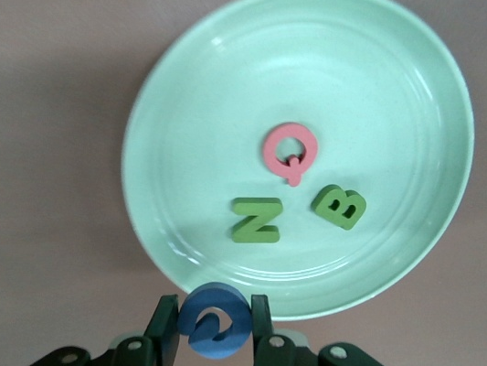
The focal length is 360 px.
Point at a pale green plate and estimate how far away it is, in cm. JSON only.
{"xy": [181, 101], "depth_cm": 19.2}
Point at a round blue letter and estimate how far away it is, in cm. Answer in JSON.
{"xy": [214, 321], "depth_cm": 15.0}
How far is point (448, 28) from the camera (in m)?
0.20
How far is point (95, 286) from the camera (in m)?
0.24
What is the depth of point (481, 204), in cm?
24.5
